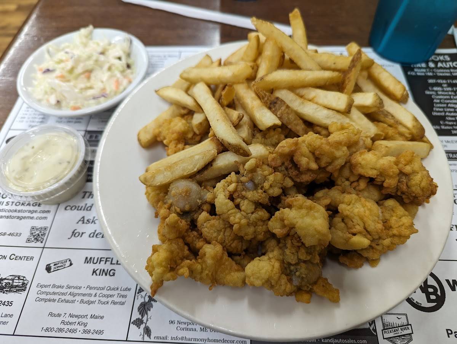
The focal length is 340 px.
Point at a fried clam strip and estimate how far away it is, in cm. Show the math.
Position in the image: (365, 223)
Endpoints: (314, 201), (406, 240)
Size in pixels = √((406 − 314)² + (240 − 201)²) = 100 px
True size ≈ 6.1 cm
Distance = focal length × true size ÷ size in pixels = 340 × 6.1 ÷ 100 = 20.7 cm
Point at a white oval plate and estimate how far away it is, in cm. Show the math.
Position in the image: (247, 300)
Endpoints: (96, 184), (411, 291)
Size in pixels = √((411 − 96)² + (291 − 184)²) = 333 px
True size ≈ 21.2 cm
Distance = focal length × true size ÷ size in pixels = 340 × 21.2 ÷ 333 = 21.6 cm
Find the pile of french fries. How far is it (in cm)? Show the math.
Position in the image: (277, 102)
Endpoints: (140, 129), (400, 84)
Size in pixels = √((400 − 140)² + (129 − 84)²) = 264 px
True size ≈ 19.9 cm
Distance = focal length × true size ÷ size in pixels = 340 × 19.9 ÷ 264 = 25.6 cm
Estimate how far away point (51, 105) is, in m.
0.33
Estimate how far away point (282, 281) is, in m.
0.20
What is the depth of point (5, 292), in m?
0.25
